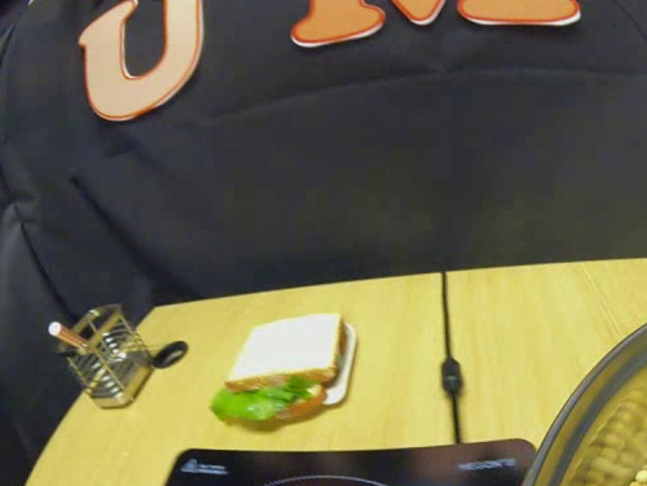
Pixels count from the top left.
Euclidean the plate at x=339, y=382–the surface at x=479, y=88:
391 mm
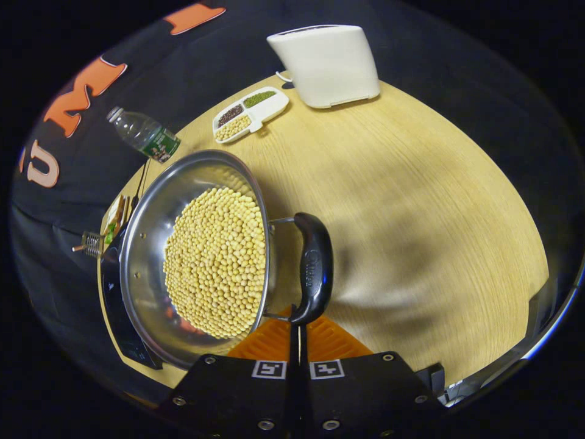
Euclidean the pot at x=148, y=256–the white divided dish at x=250, y=113:
319 mm
